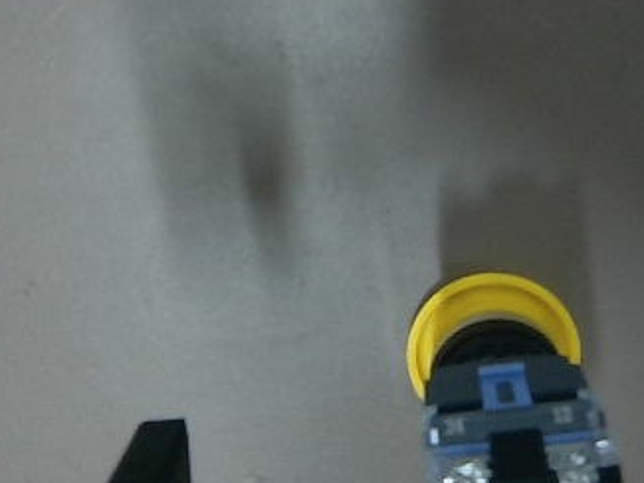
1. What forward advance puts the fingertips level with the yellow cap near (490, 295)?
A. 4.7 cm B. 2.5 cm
A
